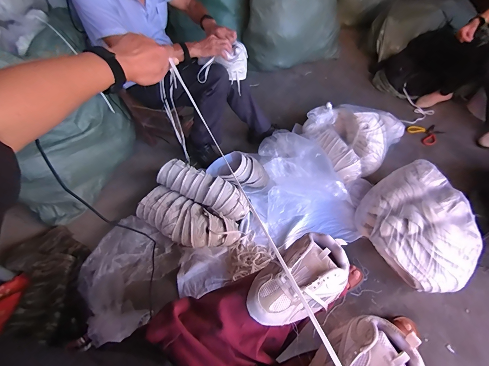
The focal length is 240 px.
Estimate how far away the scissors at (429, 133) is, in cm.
137.8
